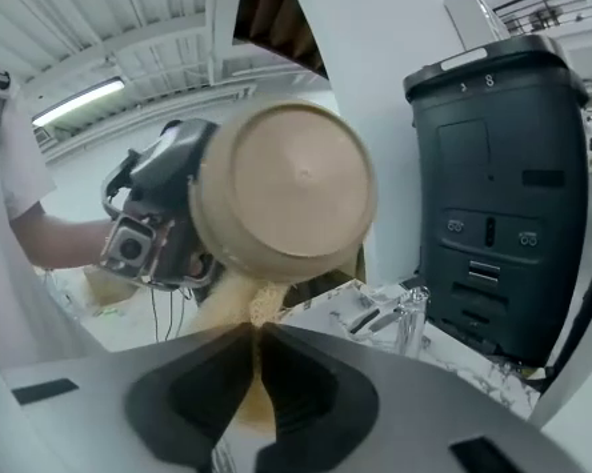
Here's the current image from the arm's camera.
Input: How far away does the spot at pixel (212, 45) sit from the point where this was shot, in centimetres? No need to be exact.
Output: The camera is 143 centimetres from the spot at pixel (212, 45).
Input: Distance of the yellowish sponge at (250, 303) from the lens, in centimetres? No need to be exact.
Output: I'd estimate 11 centimetres.
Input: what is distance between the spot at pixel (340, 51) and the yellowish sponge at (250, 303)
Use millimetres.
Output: Roughly 928 millimetres.
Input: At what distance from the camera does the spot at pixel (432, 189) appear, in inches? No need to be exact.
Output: Looks like 25 inches.
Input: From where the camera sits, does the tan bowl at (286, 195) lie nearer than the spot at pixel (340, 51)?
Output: yep
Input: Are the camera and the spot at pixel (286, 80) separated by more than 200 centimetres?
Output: yep
